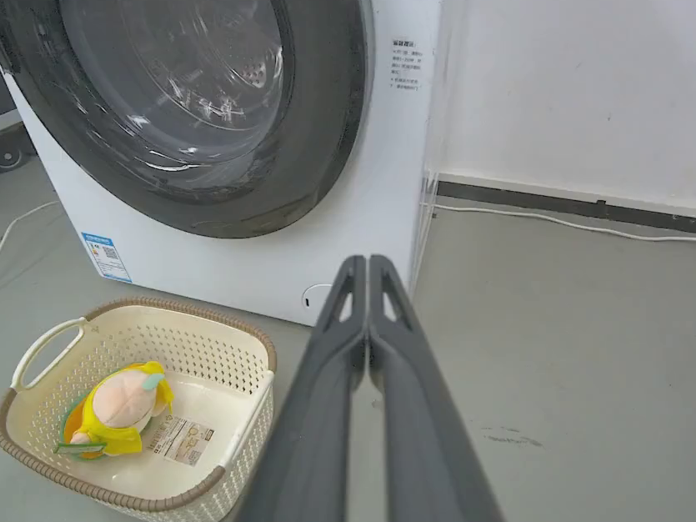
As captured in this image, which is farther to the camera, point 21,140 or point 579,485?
point 21,140

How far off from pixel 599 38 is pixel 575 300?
509mm

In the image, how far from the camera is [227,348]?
0.60 meters

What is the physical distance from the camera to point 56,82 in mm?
513

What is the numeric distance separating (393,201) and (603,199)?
71.0 cm

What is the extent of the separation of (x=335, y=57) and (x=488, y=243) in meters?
0.66

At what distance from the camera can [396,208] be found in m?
0.50

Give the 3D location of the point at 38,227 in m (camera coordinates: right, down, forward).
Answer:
(-0.767, -0.084, 1.011)

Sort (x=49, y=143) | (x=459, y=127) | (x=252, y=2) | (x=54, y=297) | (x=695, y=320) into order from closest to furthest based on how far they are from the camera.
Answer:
1. (x=252, y=2)
2. (x=49, y=143)
3. (x=695, y=320)
4. (x=54, y=297)
5. (x=459, y=127)

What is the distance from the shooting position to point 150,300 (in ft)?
1.94

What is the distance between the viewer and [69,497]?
1.781 feet

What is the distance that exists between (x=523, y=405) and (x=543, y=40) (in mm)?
690

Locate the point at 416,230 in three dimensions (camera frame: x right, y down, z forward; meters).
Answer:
(0.087, -0.040, 0.523)

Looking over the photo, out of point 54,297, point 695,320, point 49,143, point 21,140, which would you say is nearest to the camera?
point 49,143

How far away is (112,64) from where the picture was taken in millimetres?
526

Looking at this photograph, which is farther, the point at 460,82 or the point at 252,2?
the point at 460,82

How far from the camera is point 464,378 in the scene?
671 mm

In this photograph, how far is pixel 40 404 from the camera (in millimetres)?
518

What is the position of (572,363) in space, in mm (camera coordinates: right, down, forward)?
(378, 172, 685)

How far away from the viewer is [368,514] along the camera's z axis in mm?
524

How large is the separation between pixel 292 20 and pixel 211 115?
0.21 meters

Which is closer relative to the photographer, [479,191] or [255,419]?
[255,419]

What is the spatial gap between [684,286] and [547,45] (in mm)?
564
